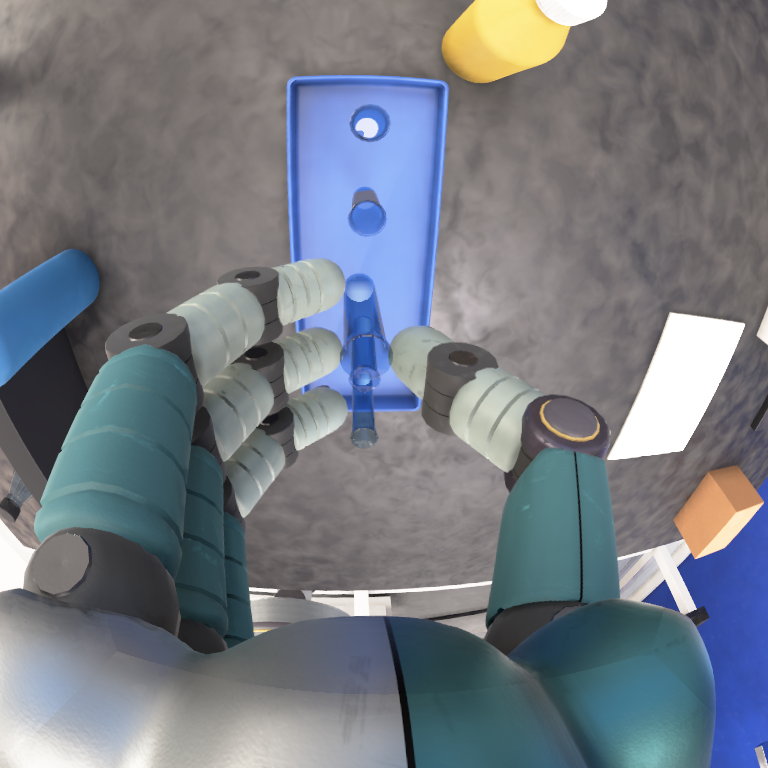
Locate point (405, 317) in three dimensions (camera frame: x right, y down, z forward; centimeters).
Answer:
(2.4, -7.3, 43.0)

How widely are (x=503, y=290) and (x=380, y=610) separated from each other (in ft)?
8.04

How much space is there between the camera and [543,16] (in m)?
0.14

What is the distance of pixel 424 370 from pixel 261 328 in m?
0.07

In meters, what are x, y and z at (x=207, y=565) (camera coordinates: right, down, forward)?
(-0.047, 0.048, 0.090)

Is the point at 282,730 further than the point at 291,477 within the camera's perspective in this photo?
No

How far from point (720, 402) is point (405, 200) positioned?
681 millimetres

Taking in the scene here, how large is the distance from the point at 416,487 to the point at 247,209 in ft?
1.50

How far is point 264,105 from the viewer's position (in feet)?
0.96

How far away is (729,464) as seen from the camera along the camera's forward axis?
0.68m

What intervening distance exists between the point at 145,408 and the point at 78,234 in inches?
17.06

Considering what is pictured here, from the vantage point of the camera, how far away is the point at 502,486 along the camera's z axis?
61.8 centimetres

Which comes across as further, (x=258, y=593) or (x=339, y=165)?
(x=258, y=593)

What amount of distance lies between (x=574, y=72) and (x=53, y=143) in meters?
0.56

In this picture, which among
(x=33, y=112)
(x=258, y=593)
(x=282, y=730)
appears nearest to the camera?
(x=282, y=730)

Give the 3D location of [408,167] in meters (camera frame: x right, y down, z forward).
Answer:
(0.023, -0.206, 0.337)

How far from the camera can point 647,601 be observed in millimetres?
3054

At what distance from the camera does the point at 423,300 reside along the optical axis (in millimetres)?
417

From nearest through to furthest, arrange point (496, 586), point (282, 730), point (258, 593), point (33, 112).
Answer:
point (282, 730) → point (496, 586) → point (33, 112) → point (258, 593)

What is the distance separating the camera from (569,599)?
0.08 metres

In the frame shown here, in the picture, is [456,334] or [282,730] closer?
[282,730]

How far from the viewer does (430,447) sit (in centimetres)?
55.3

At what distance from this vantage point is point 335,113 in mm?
302
